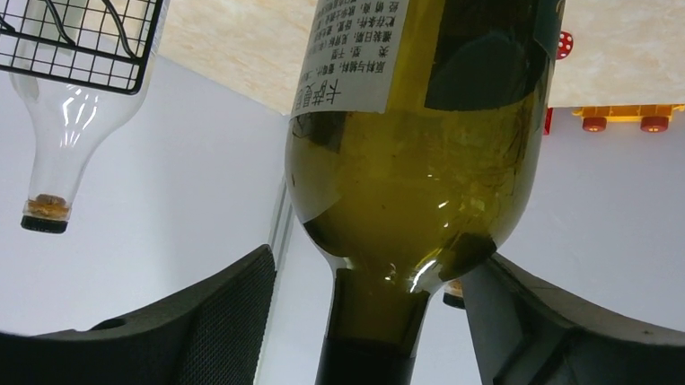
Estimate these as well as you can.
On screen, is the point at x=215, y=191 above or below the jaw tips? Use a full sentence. The point at x=215, y=191 appears above the jaw tips in the image.
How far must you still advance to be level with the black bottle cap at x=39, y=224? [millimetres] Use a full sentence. To be level with the black bottle cap at x=39, y=224, the gripper must still advance 96 millimetres.
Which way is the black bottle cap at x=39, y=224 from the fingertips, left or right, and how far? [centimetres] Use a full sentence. The TCP must translate sideways to align with the black bottle cap at x=39, y=224, by 25.9 centimetres left.
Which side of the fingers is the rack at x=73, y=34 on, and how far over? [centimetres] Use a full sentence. To line the gripper up with the rack at x=73, y=34, it needs to move 18.7 centimetres left.
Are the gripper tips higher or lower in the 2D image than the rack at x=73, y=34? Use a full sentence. In the 2D image, the gripper tips appear lower than the rack at x=73, y=34.
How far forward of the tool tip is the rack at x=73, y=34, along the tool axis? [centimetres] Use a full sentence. The along-axis distance from the fingertips to the rack at x=73, y=34 works out to 15.2 centimetres.
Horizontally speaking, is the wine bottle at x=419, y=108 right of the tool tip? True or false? true
